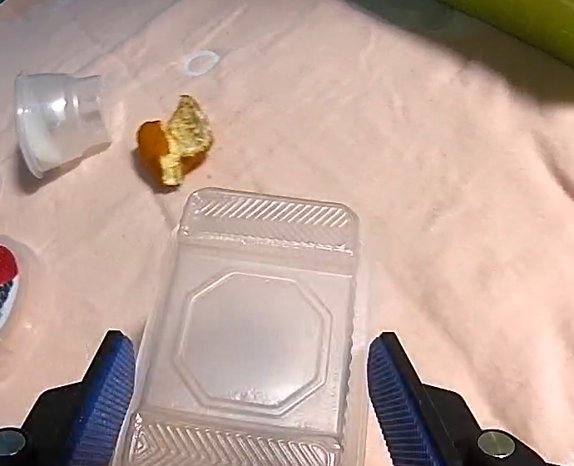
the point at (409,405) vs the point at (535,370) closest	point at (409,405)
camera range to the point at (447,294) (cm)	19.2
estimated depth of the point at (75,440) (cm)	7.6
